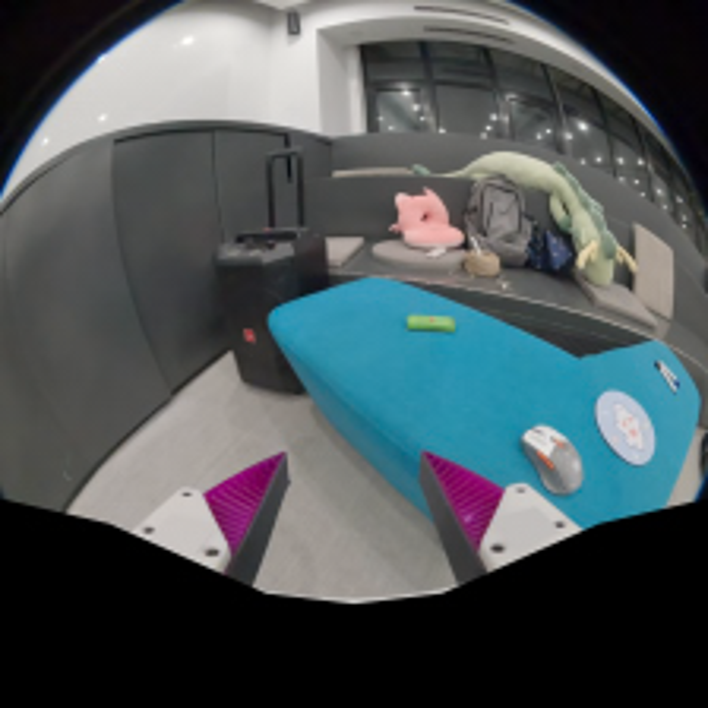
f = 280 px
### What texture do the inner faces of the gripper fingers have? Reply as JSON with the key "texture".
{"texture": "ribbed"}

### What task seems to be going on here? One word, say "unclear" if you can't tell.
Unclear

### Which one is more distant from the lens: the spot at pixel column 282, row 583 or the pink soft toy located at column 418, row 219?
the pink soft toy located at column 418, row 219

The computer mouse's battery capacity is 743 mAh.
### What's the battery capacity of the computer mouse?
The computer mouse has a battery capacity of 743 mAh.

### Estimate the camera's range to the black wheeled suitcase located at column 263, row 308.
826 millimeters

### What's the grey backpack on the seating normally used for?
It's used for carrying personal belongings on your back.

